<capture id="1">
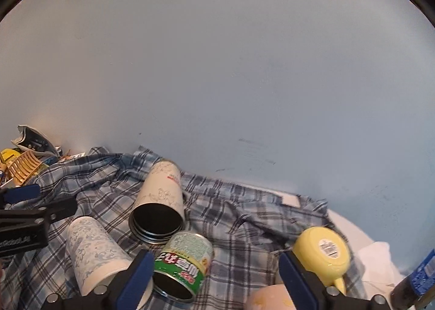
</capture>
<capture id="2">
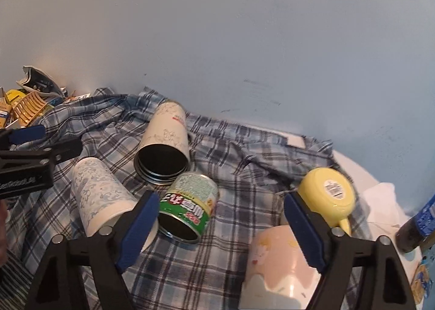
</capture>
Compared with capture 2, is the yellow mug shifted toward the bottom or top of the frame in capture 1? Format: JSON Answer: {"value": "bottom"}
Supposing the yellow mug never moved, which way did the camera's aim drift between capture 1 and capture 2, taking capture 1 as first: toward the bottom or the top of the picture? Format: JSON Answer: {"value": "the bottom"}
